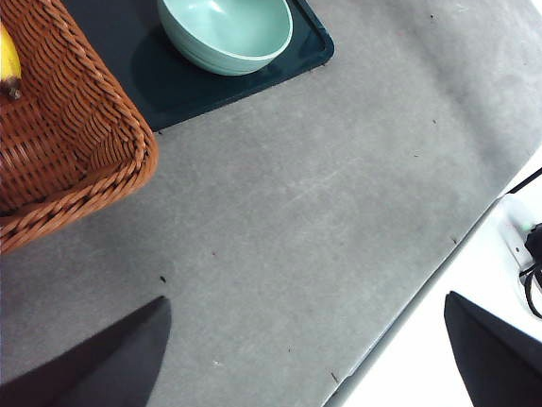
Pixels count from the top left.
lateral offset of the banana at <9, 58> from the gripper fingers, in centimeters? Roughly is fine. left: 19 cm
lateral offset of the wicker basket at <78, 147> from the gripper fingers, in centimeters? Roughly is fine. left: 16 cm
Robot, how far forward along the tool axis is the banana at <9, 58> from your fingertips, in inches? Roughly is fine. 7 in
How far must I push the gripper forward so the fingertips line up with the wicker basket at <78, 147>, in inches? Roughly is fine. 8 in
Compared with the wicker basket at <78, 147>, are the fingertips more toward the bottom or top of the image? bottom
